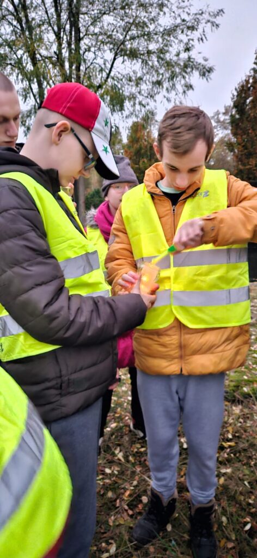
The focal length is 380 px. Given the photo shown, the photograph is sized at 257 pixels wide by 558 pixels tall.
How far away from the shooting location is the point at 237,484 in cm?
248

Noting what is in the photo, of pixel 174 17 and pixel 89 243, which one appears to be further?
pixel 174 17

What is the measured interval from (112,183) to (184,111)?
1635 mm

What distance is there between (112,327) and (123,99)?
33.0ft

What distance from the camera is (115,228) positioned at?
6.62 feet

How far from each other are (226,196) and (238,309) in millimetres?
527

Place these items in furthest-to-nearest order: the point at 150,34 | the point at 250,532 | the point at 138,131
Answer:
the point at 138,131 > the point at 150,34 > the point at 250,532

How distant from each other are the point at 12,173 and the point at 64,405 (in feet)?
2.64

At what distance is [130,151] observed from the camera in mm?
17281

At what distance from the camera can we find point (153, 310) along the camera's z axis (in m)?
1.83

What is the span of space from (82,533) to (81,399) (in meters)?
0.57

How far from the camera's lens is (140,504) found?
2469mm

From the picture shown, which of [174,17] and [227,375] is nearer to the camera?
[227,375]

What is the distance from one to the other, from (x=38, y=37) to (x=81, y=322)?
34.6 feet

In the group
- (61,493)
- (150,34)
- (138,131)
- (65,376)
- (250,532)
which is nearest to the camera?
(61,493)

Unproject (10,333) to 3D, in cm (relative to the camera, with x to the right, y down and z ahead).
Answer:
(-40, 18, 127)

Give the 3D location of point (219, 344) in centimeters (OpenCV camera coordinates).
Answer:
(43, 31, 178)

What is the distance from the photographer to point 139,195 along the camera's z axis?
1877 millimetres

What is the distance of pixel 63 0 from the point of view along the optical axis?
33.0 ft

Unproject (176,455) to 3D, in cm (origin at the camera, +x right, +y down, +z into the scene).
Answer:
(26, 95, 203)

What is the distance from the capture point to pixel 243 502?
234 cm

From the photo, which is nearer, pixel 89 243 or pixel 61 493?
pixel 61 493

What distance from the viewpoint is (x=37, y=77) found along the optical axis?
9.30 m
